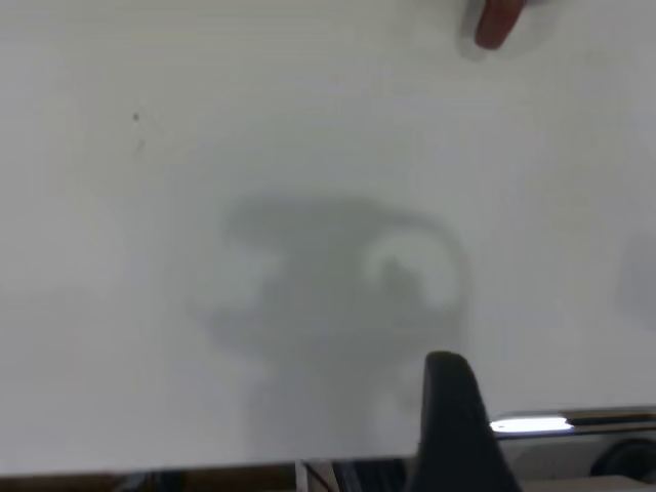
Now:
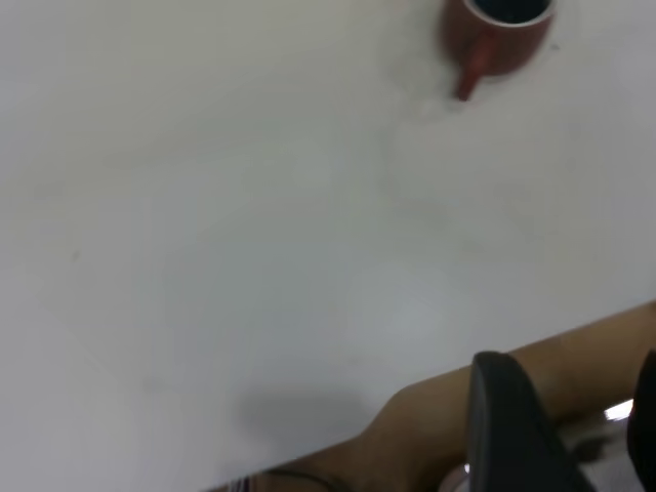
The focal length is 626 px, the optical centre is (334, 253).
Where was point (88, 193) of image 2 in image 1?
[170, 37]
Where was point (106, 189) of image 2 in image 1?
[194, 38]
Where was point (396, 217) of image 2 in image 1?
[570, 189]
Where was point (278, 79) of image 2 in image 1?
out of view
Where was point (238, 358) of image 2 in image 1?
[311, 311]
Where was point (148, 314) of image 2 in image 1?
[212, 223]
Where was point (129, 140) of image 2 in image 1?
out of view
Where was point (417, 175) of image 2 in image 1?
[619, 139]
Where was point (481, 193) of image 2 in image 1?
out of view
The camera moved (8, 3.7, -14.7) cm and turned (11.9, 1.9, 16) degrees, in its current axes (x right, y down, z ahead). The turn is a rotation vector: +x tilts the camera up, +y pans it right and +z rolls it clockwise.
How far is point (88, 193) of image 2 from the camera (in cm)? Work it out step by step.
Same point in image 1: (170, 37)
Lens distortion: small
With the camera's turn undone = (170, 37) rotated by (-11.9, -1.9, -16) degrees = (121, 225)
Shift in x = 121 − 88 = 33 px
Pixels from centre = 121 − 334 = -213 px
Depth = (focal length × move right − pixels from centre × move ahead) / shift = (626 × 8 − (-213) × (-14.7)) / 33 = (5008 − 3131.1) / 33 = 1876.9 / 33 = 56.9 cm
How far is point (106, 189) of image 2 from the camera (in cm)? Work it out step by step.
Same point in image 1: (194, 38)
Lens distortion: small
With the camera's turn undone = (194, 38) rotated by (-11.9, -1.9, -16) degrees = (144, 220)
Shift in x = 144 − 106 = 38 px
Pixels from centre = 144 − 334 = -190 px
Depth = (focal length × move right − pixels from centre × move ahead) / shift = (626 × 8 − (-190) × (-14.7)) / 38 = (5008 − 2793) / 38 = 2215 / 38 = 58.3 cm
